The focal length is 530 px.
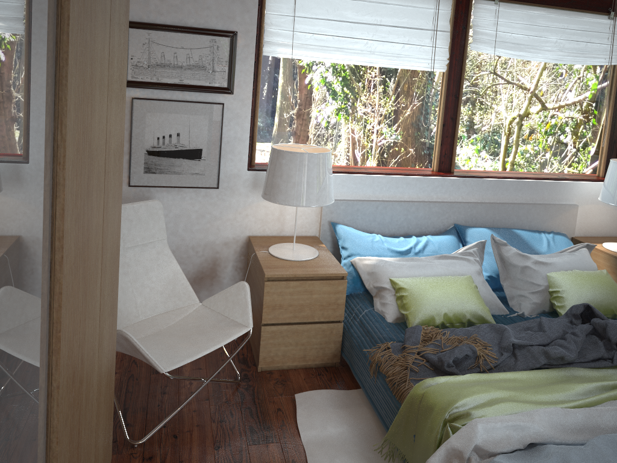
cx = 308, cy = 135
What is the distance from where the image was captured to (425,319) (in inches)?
100

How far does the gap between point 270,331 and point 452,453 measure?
1147 mm

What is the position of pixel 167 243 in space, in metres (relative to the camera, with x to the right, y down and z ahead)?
(-0.74, 0.56, 2.74)

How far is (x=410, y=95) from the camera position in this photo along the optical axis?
11.4 ft

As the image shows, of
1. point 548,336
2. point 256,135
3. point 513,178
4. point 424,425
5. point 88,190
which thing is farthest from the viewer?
point 513,178

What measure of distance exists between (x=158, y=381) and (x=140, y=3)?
1.93 m

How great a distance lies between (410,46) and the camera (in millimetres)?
3387

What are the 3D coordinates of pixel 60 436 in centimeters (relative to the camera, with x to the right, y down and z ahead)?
(-37, 45, 78)

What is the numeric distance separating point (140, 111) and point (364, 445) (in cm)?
196

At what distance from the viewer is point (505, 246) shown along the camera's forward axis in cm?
309

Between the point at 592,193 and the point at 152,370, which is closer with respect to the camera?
the point at 152,370

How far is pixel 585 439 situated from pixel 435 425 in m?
0.51

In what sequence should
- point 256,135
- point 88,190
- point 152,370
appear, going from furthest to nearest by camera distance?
point 256,135 → point 152,370 → point 88,190

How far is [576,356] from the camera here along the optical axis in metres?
2.21

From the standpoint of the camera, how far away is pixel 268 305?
2595 mm

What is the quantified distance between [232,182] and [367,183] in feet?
2.79

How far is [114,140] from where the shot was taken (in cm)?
130

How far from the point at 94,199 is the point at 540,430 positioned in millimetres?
1635

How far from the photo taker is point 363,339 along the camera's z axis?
8.48 feet

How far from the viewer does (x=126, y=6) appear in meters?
1.45

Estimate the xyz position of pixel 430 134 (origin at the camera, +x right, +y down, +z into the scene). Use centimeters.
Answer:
(82, -1, 354)

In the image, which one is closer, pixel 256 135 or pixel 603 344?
pixel 603 344
